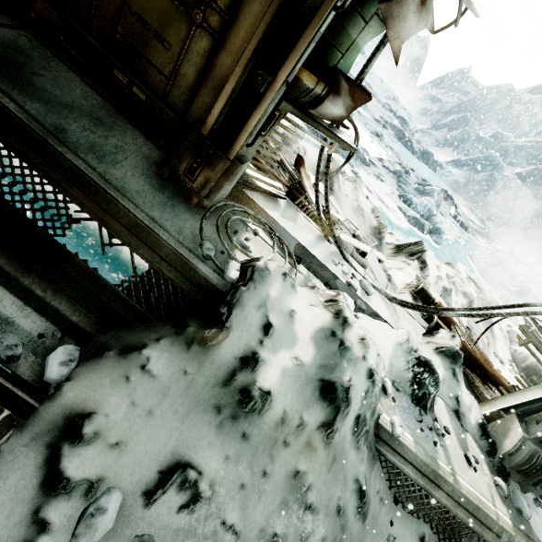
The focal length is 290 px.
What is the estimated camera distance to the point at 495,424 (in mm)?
2901

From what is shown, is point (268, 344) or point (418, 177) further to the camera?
point (418, 177)

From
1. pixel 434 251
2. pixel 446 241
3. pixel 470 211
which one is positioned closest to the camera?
pixel 434 251

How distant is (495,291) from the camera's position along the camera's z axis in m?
13.3

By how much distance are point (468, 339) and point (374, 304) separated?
2258 mm

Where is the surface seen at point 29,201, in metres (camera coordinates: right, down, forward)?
(-1.44, -0.41, 1.80)

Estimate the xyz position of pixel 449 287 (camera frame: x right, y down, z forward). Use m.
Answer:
(3.38, 0.31, 5.52)

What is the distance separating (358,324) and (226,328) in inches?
39.4

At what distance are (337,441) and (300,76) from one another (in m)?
2.53

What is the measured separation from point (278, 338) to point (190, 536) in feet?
3.46

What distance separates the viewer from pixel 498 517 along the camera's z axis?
2288 mm

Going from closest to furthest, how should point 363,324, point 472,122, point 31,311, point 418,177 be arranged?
1. point 31,311
2. point 363,324
3. point 418,177
4. point 472,122

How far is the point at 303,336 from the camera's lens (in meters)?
2.00

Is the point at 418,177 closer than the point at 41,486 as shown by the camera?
No

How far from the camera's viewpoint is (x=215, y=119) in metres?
2.11

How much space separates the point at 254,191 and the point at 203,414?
82.5 inches

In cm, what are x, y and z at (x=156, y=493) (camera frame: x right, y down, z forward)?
(-52, 102, 134)

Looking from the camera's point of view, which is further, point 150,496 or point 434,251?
point 434,251

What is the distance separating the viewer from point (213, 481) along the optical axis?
145 centimetres

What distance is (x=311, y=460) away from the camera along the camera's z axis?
1732 mm

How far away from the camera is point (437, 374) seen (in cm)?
254

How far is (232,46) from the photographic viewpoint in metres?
2.04

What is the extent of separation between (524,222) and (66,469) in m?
49.1
